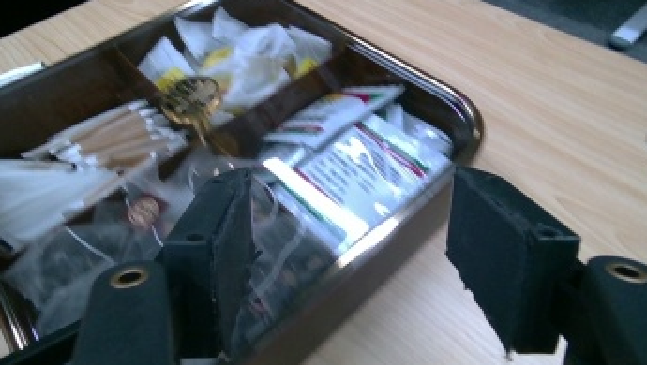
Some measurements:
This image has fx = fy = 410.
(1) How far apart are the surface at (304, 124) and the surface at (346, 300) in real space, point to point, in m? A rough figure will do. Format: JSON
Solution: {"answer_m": 0.11}
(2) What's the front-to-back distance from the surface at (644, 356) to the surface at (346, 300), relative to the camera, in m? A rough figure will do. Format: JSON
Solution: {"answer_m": 0.15}
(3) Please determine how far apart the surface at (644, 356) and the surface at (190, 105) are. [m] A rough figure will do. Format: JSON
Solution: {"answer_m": 0.21}
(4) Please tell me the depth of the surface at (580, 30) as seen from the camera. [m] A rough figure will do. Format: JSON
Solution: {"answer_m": 1.49}
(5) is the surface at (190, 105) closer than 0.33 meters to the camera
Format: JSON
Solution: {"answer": true}
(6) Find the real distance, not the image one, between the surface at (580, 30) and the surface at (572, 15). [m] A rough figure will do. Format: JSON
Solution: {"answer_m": 0.10}
